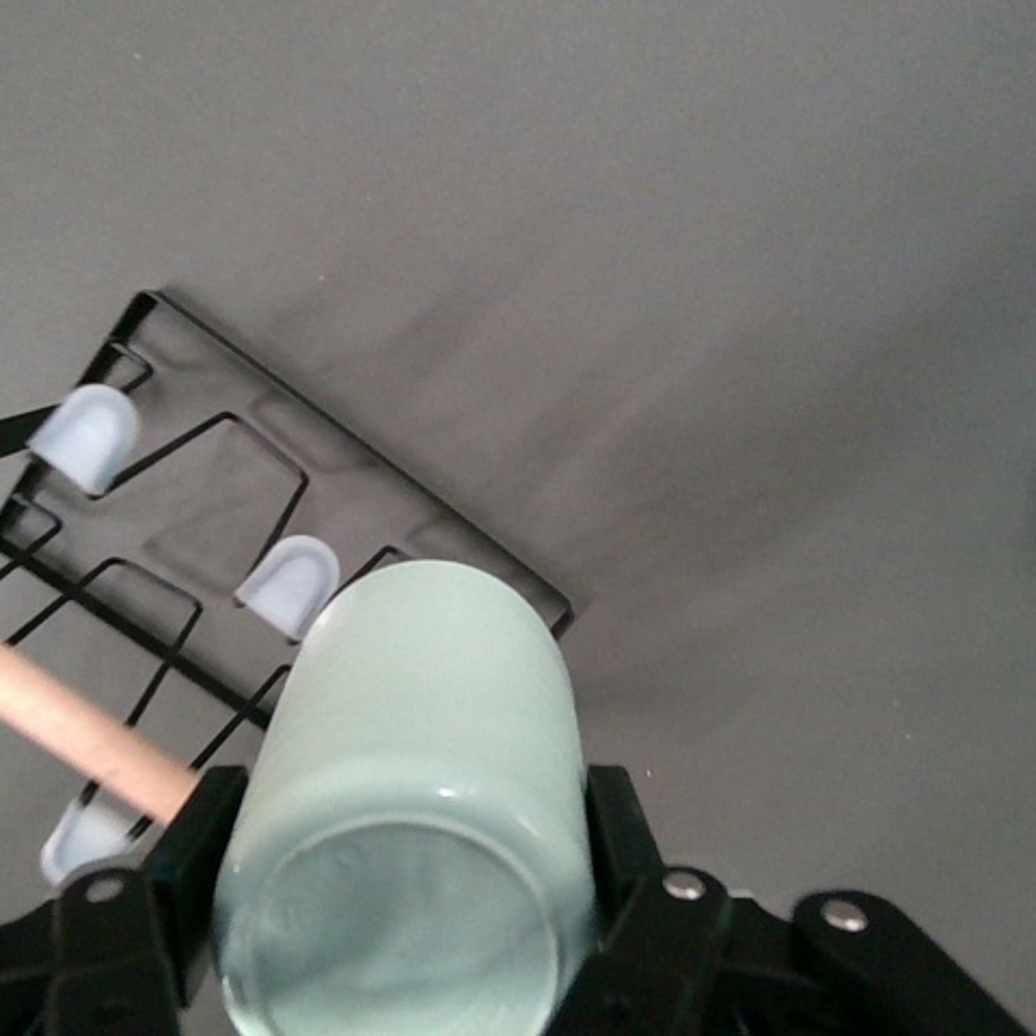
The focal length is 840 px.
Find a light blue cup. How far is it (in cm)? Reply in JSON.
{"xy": [402, 894], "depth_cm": 12.3}
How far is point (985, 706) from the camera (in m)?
0.395
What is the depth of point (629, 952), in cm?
9.4
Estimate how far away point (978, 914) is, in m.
0.422
